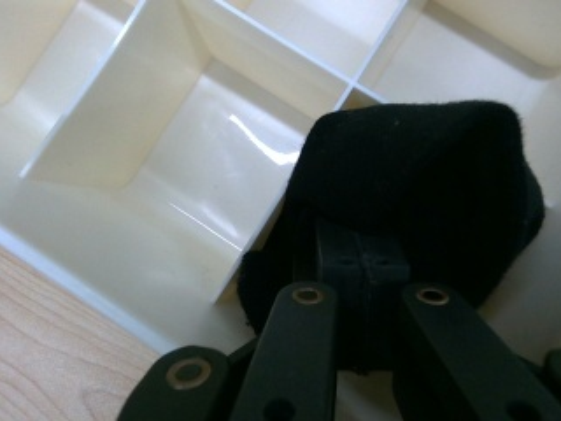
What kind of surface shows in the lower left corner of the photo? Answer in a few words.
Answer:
Light wood-grain surface
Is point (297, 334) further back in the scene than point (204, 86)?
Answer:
no
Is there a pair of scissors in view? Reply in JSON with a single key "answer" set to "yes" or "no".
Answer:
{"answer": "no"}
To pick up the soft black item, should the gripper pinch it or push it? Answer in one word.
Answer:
Pinch
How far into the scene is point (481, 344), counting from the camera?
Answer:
2.2 inches
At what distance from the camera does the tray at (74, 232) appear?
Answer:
3.4 inches
